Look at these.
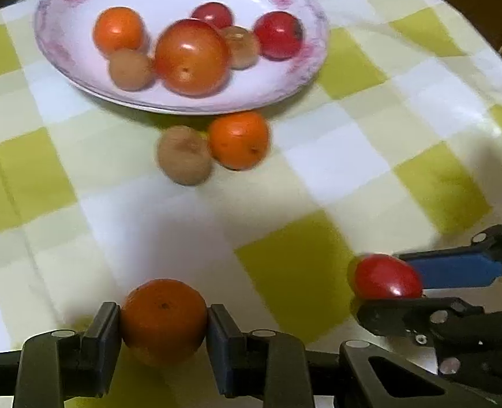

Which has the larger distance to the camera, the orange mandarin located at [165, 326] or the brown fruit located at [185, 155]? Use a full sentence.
Measured from the camera, the farther of the orange mandarin located at [165, 326] and the brown fruit located at [185, 155] is the brown fruit.

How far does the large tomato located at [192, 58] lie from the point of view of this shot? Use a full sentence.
The large tomato located at [192, 58] is at a depth of 22.2 centimetres.

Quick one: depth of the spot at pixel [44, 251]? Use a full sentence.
The z-distance from the camera to the spot at pixel [44, 251] is 18.9 centimetres.

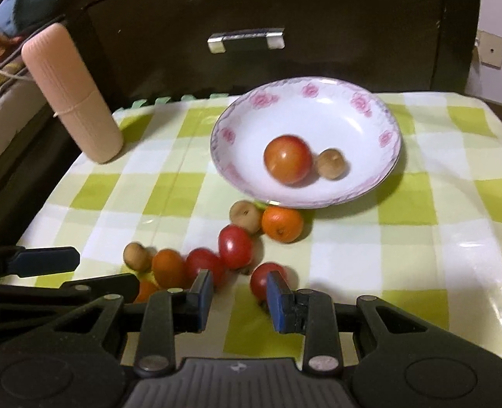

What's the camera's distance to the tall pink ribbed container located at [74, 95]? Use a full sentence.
In this image, the depth of the tall pink ribbed container located at [74, 95] is roughly 26.4 centimetres.

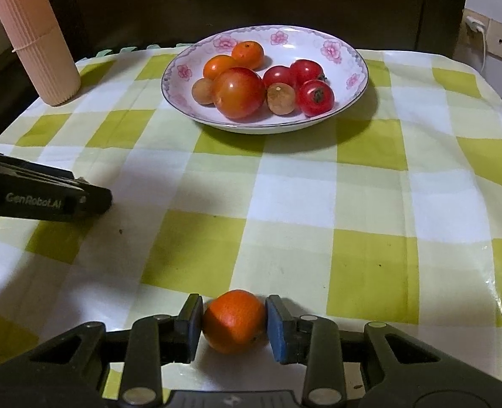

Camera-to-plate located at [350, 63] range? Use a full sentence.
Seen from the camera, the plate located at [350, 63] lies at a depth of 27.0 centimetres.

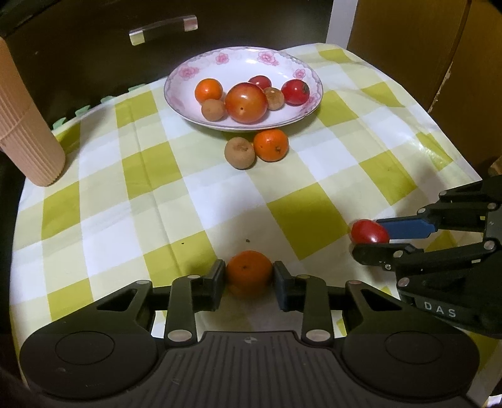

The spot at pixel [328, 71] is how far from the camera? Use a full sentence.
The depth of the spot at pixel [328, 71] is 30.3 centimetres.

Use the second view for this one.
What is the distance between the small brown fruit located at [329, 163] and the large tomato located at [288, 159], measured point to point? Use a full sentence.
The small brown fruit located at [329, 163] and the large tomato located at [288, 159] sit about 3.9 centimetres from each other.

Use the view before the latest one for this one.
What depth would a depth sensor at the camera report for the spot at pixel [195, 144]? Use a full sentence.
The spot at pixel [195, 144] is at a depth of 25.9 centimetres.

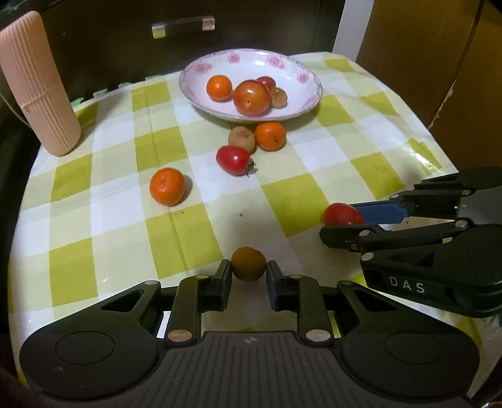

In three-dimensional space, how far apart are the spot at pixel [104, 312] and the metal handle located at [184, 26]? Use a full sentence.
Taking depth into account, the spot at pixel [104, 312] and the metal handle located at [184, 26] are 35.6 centimetres apart.

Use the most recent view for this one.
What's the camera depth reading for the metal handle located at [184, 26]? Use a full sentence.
The metal handle located at [184, 26] lies at roughly 24.8 centimetres from the camera.

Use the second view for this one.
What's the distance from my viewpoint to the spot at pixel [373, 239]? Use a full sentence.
From where the picture was taken, the spot at pixel [373, 239] is about 22.4 centimetres away.

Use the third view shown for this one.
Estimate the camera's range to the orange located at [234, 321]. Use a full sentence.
The image puts the orange located at [234, 321] at a depth of 12.6 centimetres.

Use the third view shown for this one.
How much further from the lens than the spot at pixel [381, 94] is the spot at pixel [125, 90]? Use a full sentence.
Subtracting the depth of the spot at pixel [381, 94] from that of the spot at pixel [125, 90] gives 5.2 centimetres.

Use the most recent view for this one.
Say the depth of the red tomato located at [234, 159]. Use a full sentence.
Along the camera's viewing axis, the red tomato located at [234, 159] is 21.5 centimetres out.

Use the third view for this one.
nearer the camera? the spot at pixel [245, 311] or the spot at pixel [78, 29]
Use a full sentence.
Of the spot at pixel [78, 29] and the spot at pixel [245, 311], the one nearer the lens is the spot at pixel [245, 311].

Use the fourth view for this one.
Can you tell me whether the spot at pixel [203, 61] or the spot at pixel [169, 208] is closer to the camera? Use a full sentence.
When the spot at pixel [203, 61] and the spot at pixel [169, 208] are compared by distance to the camera, the closer is the spot at pixel [169, 208].

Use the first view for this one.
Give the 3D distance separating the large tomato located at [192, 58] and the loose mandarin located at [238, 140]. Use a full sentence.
The vector from the large tomato located at [192, 58] to the loose mandarin located at [238, 140] has a length of 5.2 centimetres.

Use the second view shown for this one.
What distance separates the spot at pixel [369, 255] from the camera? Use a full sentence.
From the lens, the spot at pixel [369, 255] is about 21.8 centimetres away.

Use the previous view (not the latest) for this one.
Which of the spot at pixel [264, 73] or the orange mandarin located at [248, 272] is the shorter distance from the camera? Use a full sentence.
Between the orange mandarin located at [248, 272] and the spot at pixel [264, 73], the nearer to the camera turns out to be the orange mandarin located at [248, 272].

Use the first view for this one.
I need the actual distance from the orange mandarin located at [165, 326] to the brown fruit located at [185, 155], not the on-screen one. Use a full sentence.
Taking depth into account, the orange mandarin located at [165, 326] and the brown fruit located at [185, 155] are 9.5 centimetres apart.

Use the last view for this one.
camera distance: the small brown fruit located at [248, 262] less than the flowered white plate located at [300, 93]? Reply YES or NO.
YES

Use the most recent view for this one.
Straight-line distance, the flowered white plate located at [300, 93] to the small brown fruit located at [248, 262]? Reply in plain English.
Straight-line distance, the flowered white plate located at [300, 93] to the small brown fruit located at [248, 262]: 25.1 centimetres.

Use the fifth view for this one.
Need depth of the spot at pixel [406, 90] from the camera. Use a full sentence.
The spot at pixel [406, 90] lies at roughly 62.1 centimetres from the camera.

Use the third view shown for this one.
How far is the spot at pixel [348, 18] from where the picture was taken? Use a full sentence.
The spot at pixel [348, 18] appears at a camera distance of 30.2 centimetres.

